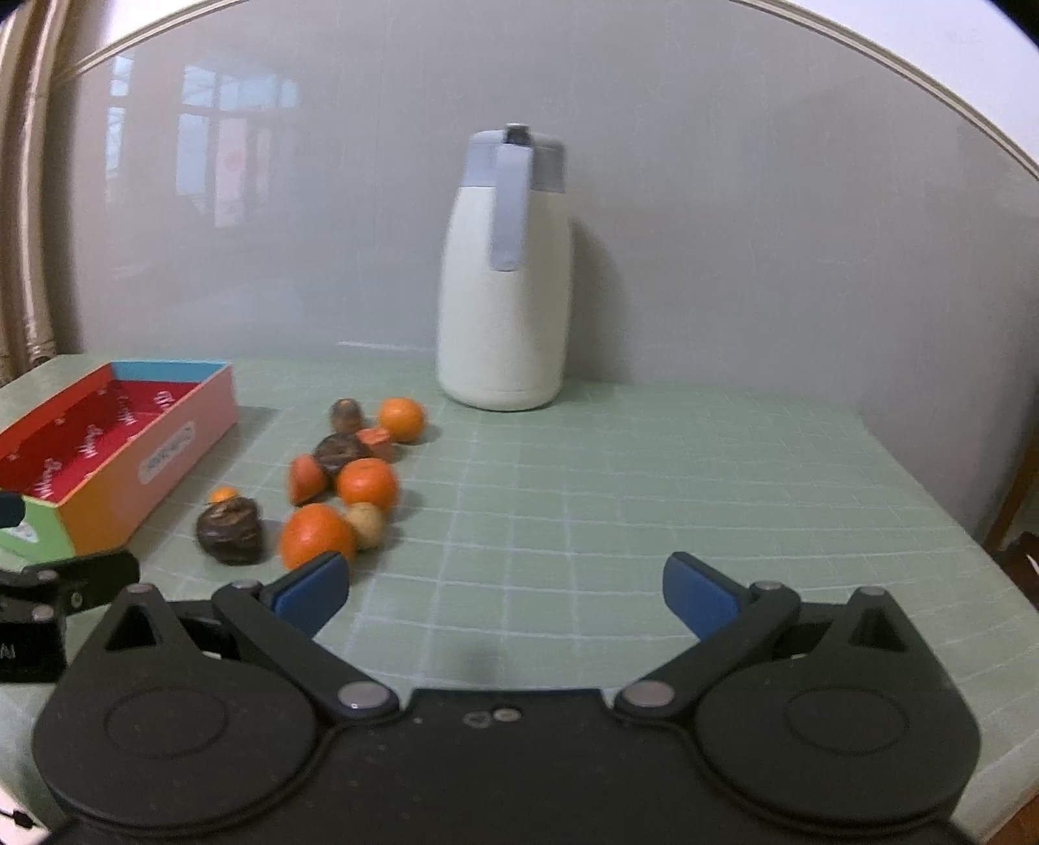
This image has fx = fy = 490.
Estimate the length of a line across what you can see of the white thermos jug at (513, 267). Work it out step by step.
Actual size ≈ 12.3 cm
Opposite edges: (442, 262), (571, 272)
Size in pixels = √((571 - 442)² + (272 - 262)²) = 129 px
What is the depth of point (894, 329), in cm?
51.4
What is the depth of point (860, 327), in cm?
52.1
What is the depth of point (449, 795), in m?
0.040
